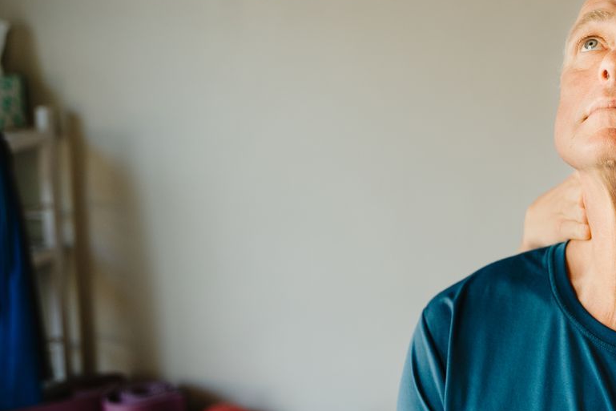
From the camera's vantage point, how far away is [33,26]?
138 inches

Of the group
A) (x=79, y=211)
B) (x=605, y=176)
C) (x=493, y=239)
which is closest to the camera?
(x=605, y=176)

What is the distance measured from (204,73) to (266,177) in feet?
1.15

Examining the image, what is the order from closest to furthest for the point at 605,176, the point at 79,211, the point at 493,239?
the point at 605,176
the point at 493,239
the point at 79,211

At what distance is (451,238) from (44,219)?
1.25 m

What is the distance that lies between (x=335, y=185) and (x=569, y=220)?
1.96 m

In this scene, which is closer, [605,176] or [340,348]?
[605,176]

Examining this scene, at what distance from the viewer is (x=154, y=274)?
136 inches

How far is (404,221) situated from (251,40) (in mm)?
678

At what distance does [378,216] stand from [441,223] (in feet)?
0.62

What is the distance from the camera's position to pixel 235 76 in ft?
10.7

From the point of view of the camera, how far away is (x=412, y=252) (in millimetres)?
3100

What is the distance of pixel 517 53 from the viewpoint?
9.50 feet

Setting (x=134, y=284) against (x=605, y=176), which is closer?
(x=605, y=176)

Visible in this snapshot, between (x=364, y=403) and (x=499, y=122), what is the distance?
3.00 ft

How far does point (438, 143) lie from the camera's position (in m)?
3.02

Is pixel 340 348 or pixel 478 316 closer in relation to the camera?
pixel 478 316

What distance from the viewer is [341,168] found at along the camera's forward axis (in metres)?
3.16

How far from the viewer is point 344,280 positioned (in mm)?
3205

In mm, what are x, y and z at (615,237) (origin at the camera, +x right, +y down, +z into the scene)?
(324, 33, 1138)

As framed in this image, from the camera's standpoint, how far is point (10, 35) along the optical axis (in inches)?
140

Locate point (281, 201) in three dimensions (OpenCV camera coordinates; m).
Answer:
(-0.07, -0.01, 3.25)

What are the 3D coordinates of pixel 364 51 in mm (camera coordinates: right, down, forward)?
(159, -424, 3081)
